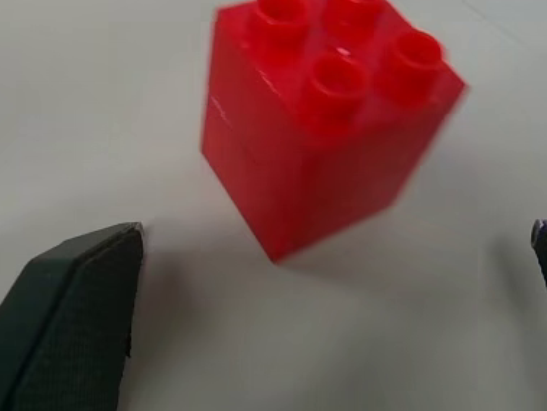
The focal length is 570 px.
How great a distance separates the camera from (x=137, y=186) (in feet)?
0.378

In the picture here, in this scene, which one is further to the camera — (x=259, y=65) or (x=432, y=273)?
(x=432, y=273)

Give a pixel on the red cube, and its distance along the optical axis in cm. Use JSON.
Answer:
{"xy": [324, 107], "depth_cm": 8.0}

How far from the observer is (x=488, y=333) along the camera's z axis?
0.106 metres

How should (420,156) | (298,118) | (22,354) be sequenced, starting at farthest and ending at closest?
(420,156) → (298,118) → (22,354)

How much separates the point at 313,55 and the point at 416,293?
1.97 inches

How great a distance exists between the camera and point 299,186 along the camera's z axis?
8.9 cm

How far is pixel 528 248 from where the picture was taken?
117mm

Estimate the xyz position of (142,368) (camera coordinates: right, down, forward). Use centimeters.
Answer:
(-2.1, 2.7, 9.6)

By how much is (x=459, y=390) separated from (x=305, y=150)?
5.2 centimetres

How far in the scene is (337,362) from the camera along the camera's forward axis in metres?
0.101

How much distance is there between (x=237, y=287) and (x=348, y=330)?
2.2 cm

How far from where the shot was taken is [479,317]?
108mm

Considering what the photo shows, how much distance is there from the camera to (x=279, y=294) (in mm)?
107

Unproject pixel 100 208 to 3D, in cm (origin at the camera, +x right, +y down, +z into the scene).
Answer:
(-3.3, 0.0, 11.1)

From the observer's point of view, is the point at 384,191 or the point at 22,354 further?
the point at 384,191

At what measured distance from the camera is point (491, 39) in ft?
0.525

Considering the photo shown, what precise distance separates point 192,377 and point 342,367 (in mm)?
26
